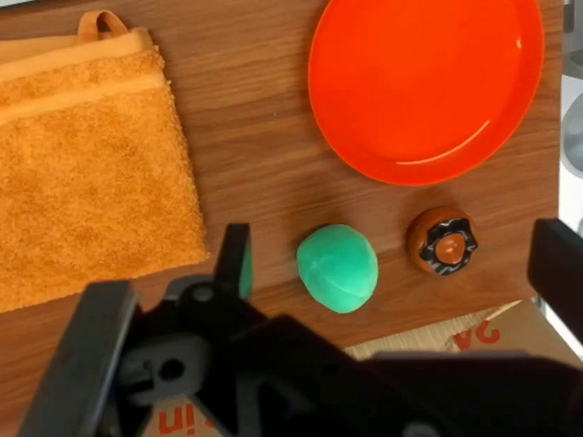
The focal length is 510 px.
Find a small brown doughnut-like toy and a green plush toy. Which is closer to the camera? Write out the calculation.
Small brown doughnut-like toy: at (441, 241), depth ≈ 44.2 cm
Green plush toy: at (338, 269), depth ≈ 39.3 cm
Depths: 39.3 < 44.2
Closer: green plush toy
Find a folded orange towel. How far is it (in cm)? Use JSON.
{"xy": [62, 178], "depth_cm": 35.7}
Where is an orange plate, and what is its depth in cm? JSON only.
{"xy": [424, 59], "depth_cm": 40.0}
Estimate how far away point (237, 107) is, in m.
0.387
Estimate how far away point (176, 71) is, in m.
0.369
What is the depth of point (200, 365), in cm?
10.3
